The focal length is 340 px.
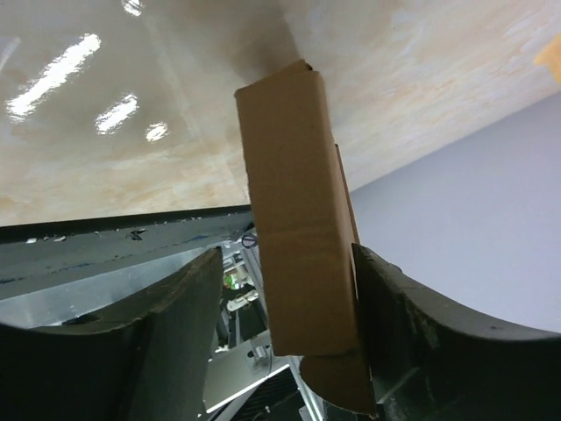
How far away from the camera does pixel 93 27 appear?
0.07 metres

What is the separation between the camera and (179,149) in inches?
6.06

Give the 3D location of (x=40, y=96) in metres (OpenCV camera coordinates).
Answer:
(-0.062, -0.029, 0.085)

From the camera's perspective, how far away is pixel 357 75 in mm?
159

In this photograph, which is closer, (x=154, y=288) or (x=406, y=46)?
(x=154, y=288)

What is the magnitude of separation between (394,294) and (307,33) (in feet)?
0.27

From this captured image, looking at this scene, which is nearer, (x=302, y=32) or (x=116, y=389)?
(x=116, y=389)

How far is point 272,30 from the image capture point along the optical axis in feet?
0.33

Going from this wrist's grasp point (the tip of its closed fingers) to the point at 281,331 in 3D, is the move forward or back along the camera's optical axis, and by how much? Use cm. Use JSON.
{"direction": "back", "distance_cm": 4.7}

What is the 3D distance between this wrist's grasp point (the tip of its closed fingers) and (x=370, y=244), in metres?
0.73

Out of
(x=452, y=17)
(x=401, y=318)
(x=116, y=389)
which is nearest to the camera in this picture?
(x=116, y=389)

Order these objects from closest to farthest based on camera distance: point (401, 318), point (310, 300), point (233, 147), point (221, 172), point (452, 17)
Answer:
point (401, 318) < point (310, 300) < point (452, 17) < point (233, 147) < point (221, 172)

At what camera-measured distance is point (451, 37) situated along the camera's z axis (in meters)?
0.16

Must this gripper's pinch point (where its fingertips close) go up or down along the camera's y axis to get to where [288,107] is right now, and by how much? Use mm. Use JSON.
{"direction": "up", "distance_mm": 49}

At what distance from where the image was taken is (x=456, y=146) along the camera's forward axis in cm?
74.8

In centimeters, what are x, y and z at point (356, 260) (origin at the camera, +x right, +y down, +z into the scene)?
(2.7, 1.9, 13.2)

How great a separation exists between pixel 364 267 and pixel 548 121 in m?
0.78

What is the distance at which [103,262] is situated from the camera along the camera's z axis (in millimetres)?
287

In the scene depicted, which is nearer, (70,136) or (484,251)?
(70,136)

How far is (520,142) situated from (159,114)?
797mm

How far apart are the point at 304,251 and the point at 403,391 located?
43mm

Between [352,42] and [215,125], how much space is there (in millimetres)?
64

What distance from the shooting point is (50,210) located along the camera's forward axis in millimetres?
157

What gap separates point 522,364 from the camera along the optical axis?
0.143ft

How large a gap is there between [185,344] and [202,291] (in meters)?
0.02

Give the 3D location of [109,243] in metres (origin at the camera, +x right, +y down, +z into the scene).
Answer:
(-0.129, 0.024, 0.249)

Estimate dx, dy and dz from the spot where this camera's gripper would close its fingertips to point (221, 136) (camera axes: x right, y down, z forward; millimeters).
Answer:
(-31, -54, 10)
